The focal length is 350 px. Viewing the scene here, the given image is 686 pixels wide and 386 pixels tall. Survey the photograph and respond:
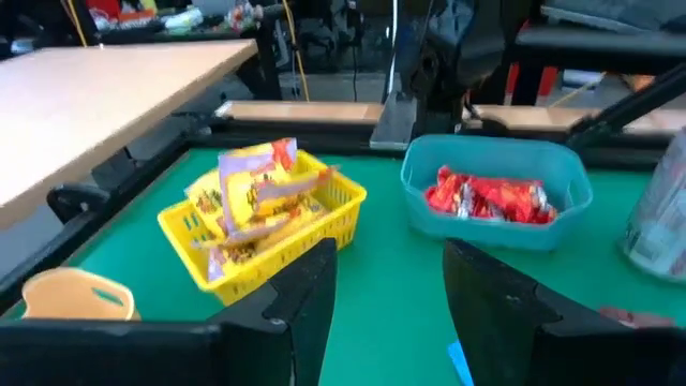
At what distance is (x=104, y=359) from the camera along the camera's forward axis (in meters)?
0.037

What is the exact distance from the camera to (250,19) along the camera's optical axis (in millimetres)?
1657

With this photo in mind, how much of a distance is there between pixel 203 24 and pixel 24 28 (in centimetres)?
86.9

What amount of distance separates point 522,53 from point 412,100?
1.013 feet

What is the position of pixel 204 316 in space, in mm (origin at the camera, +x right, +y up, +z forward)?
(-116, -99, 283)

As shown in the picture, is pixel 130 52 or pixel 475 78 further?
pixel 130 52

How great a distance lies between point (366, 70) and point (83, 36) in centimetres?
196.6

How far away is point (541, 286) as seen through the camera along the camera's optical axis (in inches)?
2.82

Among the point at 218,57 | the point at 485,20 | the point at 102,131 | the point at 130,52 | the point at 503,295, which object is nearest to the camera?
the point at 503,295

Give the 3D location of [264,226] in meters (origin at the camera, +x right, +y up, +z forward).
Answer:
(-0.067, -0.025, 0.284)

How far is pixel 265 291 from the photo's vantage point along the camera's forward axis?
71mm

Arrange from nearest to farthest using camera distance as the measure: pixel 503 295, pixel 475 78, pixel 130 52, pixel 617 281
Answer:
pixel 503 295 → pixel 617 281 → pixel 475 78 → pixel 130 52

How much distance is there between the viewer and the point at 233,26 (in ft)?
5.230

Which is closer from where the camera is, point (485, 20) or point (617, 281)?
point (617, 281)

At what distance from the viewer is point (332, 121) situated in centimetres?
52.5

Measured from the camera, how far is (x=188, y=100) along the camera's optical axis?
693 millimetres

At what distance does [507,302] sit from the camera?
6.7cm

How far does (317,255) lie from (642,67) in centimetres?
78.6

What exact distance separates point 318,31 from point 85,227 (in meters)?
2.890

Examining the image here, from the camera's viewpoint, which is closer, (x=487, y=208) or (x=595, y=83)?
(x=487, y=208)

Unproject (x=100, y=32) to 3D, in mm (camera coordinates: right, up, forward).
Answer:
(-1214, 808, 1694)

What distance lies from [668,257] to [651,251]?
1.1cm

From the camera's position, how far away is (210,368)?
3.7 cm
